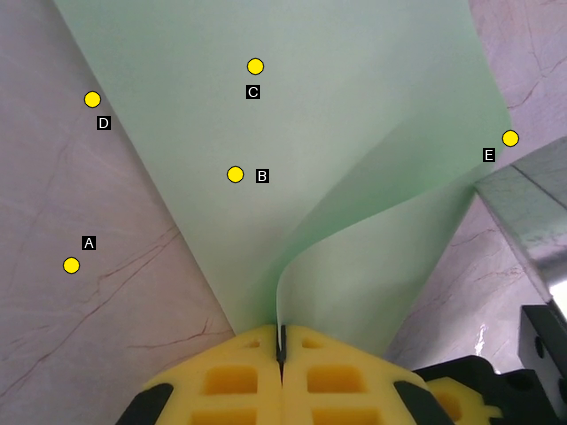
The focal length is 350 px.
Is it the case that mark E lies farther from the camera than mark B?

yes

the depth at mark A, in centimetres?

I'd say 6.1 cm.

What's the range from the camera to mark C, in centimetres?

The camera is 6.9 cm from mark C.

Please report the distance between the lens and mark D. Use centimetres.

Depth: 5.6 cm.

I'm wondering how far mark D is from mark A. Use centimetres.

2.9 cm

